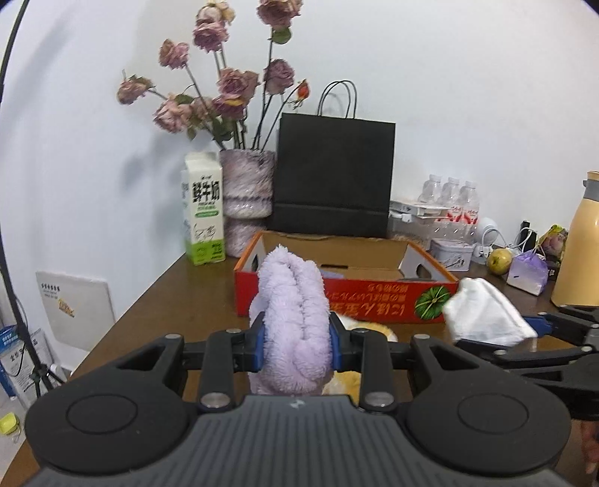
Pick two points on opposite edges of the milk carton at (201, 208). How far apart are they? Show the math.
Actual size: about 8.0 cm
Edges: (183, 209), (222, 207)
Apparent size = sqrt((222 - 183)^2 + (209 - 207)^2) = 39 px
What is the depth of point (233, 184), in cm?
56.2
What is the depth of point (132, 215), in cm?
70.2
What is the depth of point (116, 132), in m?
0.628
